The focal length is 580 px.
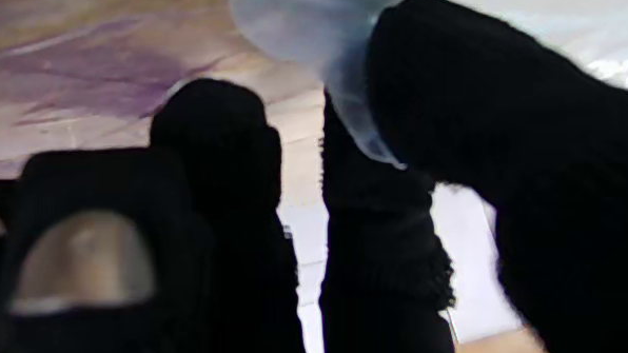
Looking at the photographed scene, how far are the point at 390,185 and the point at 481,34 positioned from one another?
0.158 feet

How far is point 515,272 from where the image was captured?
0.069 m

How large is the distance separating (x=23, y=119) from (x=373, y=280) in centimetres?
7.8

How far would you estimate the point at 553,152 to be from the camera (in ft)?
0.217

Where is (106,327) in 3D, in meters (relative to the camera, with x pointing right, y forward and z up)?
(-0.022, 0.059, -0.016)

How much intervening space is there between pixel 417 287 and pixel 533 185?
62 mm

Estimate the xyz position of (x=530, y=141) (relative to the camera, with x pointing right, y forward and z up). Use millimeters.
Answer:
(24, 68, 4)

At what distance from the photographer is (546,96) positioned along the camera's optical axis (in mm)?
70

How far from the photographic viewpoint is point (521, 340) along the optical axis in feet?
1.446

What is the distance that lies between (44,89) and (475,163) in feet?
0.235

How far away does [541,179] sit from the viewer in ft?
0.217

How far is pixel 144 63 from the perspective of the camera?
97 millimetres

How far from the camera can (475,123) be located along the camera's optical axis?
0.243ft

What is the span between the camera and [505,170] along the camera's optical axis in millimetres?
70

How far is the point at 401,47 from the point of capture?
0.271 feet

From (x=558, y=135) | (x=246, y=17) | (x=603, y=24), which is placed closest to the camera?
(x=558, y=135)

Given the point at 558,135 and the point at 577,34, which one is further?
the point at 577,34

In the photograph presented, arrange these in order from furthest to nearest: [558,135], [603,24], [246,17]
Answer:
1. [603,24]
2. [246,17]
3. [558,135]

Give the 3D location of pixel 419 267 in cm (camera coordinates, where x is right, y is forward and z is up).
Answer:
(2.1, 12.4, -1.8)

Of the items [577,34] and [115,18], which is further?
[577,34]

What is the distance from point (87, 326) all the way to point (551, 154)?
0.173ft
